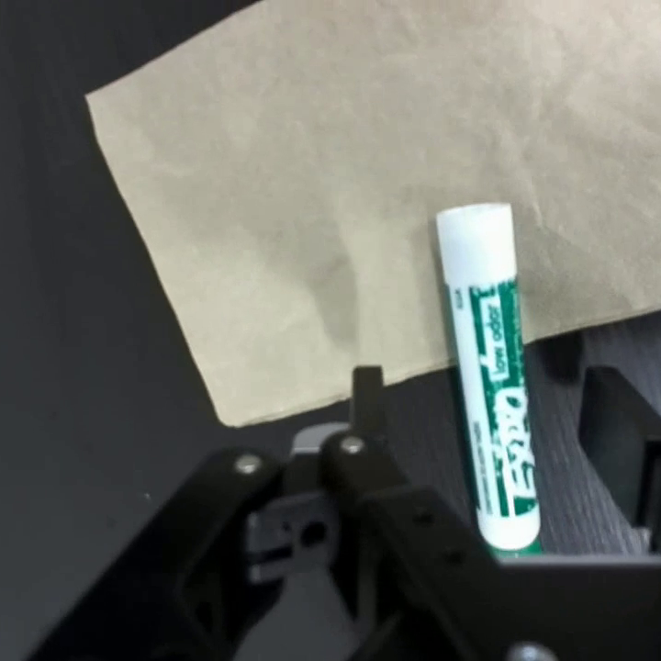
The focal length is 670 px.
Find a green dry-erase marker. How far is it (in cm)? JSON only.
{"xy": [490, 375], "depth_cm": 16.3}
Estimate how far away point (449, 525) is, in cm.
9.4
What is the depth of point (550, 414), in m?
0.183
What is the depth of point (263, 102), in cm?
17.4
